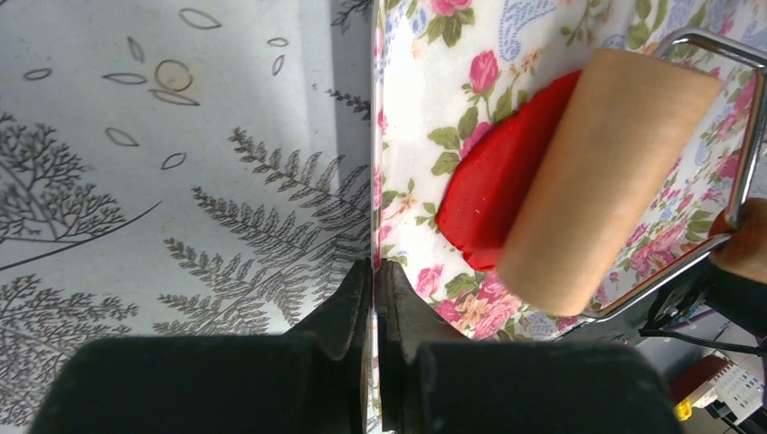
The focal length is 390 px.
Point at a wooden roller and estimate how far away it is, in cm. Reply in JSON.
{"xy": [643, 99], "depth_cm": 11.7}
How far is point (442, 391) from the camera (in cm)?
3.1
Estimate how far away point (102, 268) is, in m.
0.106
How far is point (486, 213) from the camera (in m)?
0.162
